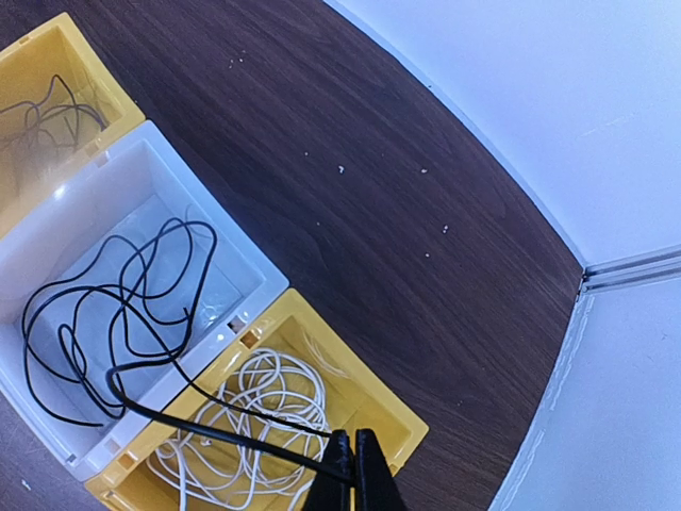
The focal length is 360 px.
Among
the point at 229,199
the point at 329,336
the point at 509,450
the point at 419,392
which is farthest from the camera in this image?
the point at 509,450

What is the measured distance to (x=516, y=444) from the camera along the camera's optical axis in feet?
1.048

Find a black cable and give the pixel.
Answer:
(118, 309)

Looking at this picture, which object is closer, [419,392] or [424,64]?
[419,392]

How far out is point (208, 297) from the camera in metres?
0.234

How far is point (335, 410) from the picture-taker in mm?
248

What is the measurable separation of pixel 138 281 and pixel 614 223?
20.15 inches

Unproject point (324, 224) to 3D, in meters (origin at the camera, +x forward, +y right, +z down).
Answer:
(0.283, -0.017, -0.023)

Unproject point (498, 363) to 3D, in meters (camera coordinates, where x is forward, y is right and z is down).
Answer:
(0.328, 0.153, 0.110)

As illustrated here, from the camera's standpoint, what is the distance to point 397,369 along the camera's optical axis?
0.283 m

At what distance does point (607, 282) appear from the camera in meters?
0.426

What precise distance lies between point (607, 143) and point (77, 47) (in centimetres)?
47.6

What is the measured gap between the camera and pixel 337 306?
27.3 cm

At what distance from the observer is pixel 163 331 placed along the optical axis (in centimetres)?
21.7

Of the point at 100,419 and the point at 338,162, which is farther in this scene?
the point at 338,162

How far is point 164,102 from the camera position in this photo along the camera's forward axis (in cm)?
24.9

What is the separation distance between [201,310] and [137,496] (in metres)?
0.131

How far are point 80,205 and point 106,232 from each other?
0.063 m

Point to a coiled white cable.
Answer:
(259,431)
